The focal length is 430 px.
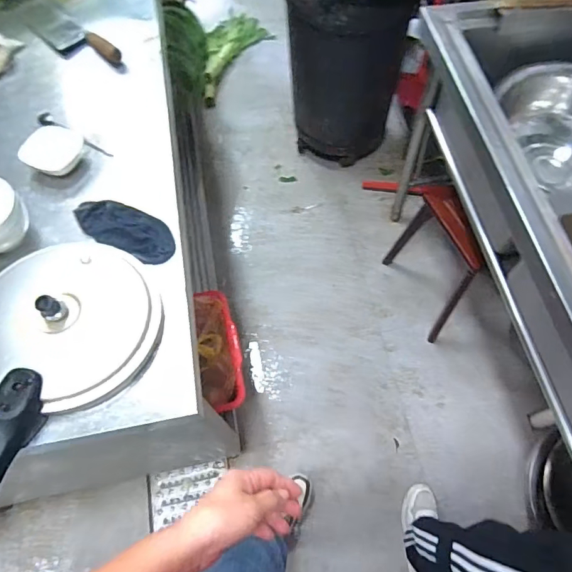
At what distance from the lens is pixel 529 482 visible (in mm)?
1151

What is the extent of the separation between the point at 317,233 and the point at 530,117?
34.42 inches

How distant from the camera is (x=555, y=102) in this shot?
1110 millimetres

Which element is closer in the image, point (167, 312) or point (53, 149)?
point (167, 312)

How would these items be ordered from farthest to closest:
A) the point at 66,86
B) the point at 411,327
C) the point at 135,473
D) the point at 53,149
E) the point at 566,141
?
1. the point at 411,327
2. the point at 135,473
3. the point at 566,141
4. the point at 66,86
5. the point at 53,149

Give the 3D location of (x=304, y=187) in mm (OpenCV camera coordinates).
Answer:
(88, -413, 1906)

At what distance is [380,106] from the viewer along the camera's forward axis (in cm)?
182.3

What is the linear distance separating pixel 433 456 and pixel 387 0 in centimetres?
146.2

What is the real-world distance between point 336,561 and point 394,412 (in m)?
0.50

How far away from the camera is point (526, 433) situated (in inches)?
55.13

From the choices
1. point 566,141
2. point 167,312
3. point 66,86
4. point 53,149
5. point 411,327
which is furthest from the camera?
point 411,327

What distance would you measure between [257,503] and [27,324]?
46.2 cm

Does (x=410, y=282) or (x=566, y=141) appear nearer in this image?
(x=566, y=141)

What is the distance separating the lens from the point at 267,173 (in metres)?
1.96

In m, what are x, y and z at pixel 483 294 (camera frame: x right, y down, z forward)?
(0.746, 0.033, 1.570)

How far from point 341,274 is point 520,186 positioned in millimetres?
925

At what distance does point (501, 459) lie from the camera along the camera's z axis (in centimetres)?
134.6

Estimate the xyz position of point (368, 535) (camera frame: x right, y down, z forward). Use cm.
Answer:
(25.6, 77.4, 125.8)

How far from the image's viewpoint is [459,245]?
1279 millimetres

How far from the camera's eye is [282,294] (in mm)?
1683

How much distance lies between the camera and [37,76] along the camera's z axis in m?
1.03

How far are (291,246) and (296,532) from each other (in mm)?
1046

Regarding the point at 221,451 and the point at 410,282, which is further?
the point at 410,282
